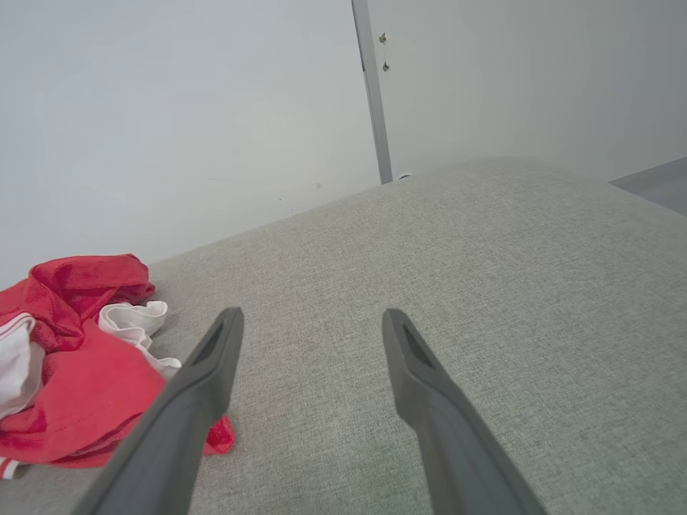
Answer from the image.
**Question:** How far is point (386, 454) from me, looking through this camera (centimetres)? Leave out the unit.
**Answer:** 15.9

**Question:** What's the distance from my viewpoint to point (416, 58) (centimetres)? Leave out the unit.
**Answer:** 56.0

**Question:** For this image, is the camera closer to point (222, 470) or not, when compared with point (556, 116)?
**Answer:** Yes

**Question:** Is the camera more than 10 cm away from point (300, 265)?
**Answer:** Yes

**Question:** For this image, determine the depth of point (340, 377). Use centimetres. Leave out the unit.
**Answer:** 19.4

